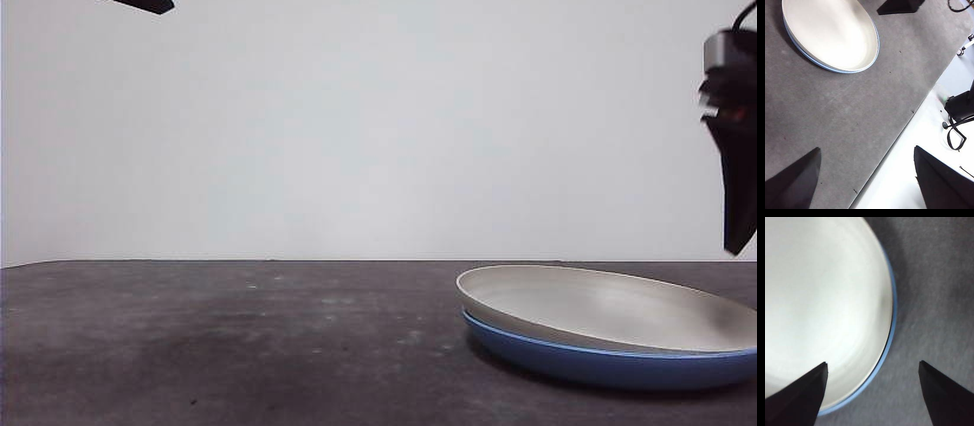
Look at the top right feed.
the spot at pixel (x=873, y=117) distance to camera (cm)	39.6
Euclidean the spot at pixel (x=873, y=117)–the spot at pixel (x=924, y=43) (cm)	31.7
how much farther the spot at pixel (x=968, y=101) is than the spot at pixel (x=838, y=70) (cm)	9.8
